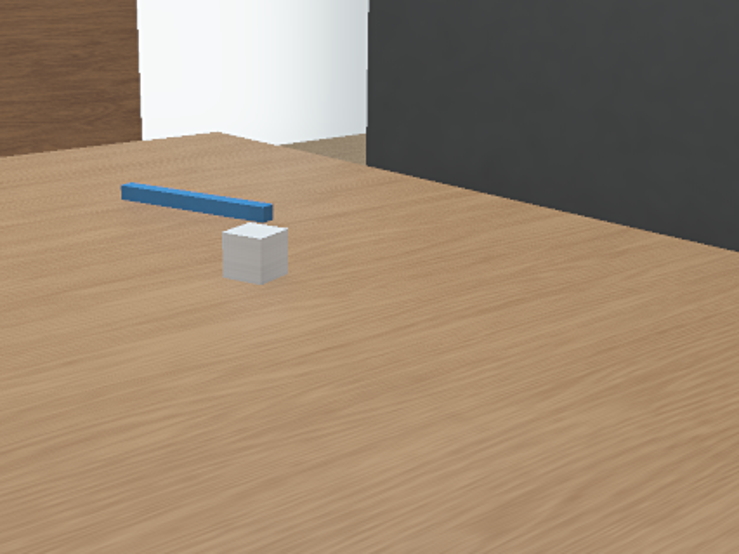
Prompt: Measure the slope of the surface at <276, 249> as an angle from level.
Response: 90°

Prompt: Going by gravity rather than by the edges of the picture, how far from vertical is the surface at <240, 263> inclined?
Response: 0°

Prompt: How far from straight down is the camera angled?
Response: 73°

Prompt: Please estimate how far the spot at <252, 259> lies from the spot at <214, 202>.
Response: 17.8 centimetres

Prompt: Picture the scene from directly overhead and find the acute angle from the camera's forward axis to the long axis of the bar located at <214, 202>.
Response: 60°

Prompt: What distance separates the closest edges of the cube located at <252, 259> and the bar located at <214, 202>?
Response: 11.2 centimetres

